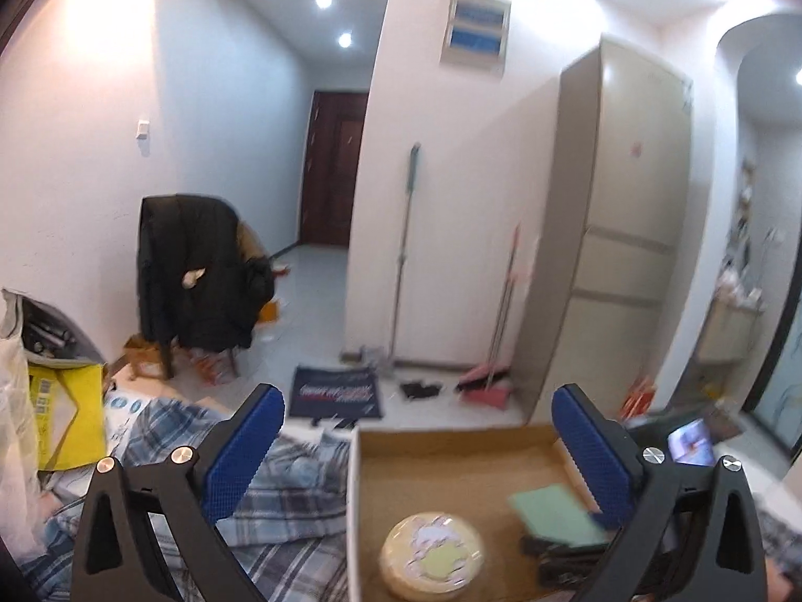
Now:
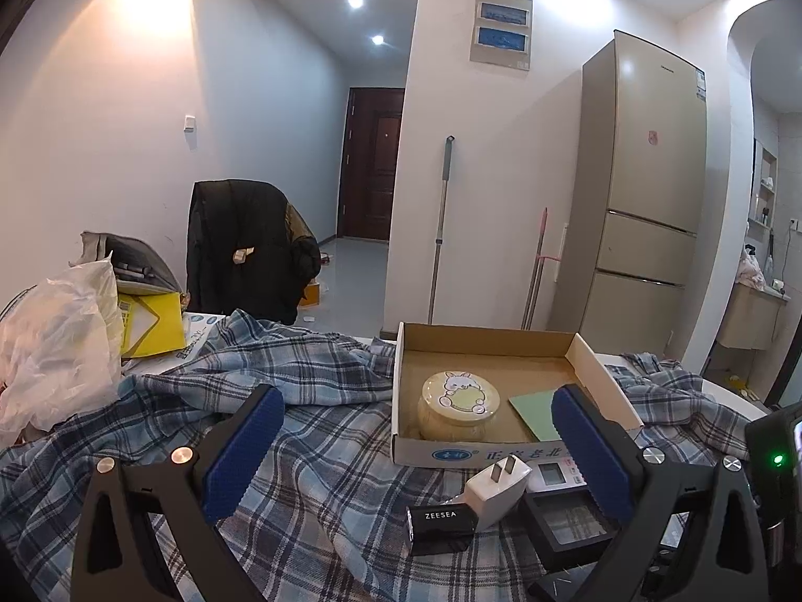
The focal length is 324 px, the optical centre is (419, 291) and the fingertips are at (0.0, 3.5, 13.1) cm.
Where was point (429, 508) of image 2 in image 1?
out of view
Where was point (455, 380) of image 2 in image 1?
[427, 532]
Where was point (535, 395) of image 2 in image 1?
[519, 494]
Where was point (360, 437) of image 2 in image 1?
[315, 590]
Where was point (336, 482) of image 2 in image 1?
out of view
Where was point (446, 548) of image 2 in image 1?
out of view
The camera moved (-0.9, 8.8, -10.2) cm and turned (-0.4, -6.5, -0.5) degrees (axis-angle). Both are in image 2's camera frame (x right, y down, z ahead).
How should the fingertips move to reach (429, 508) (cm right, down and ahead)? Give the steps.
Same point in image 1: out of view, so can't triangulate
Depth by eye ≈ 17.5 cm
Right of the camera ≈ 0.7 cm
Down from the camera ≈ 14.0 cm
Offset = (right, down, depth) - fingertips = (0.7, 14.0, 17.5) - (0.0, 3.5, 13.1) = (0.7, 10.5, 4.4) cm
Would closing now pinch that exact spot? no
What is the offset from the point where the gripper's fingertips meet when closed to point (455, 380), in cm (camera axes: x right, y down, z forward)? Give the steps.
Same point in image 1: (427, 532)
Lens distortion: too large to triangulate
Depth by eye ≈ 28.2 cm
Right of the camera ≈ 3.3 cm
Down from the camera ≈ 8.0 cm
Offset = (right, down, depth) - fingertips = (3.3, 8.0, 28.2) - (0.0, 3.5, 13.1) = (3.3, 4.5, 15.1) cm
Would closing now pinch that exact spot? no
